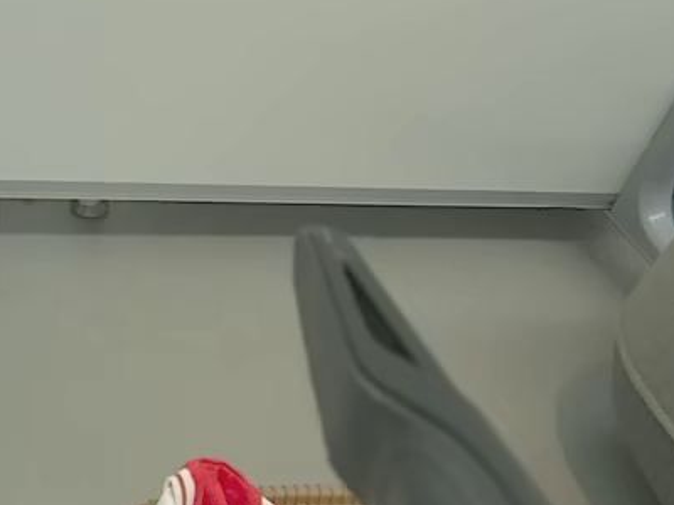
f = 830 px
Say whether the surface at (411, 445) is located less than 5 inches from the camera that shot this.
yes
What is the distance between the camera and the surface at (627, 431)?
27.8 inches
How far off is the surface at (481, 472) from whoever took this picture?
3.1 inches
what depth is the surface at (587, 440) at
30.8 inches
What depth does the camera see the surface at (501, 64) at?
31.4 inches
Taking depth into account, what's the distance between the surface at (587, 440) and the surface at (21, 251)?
20.7 inches
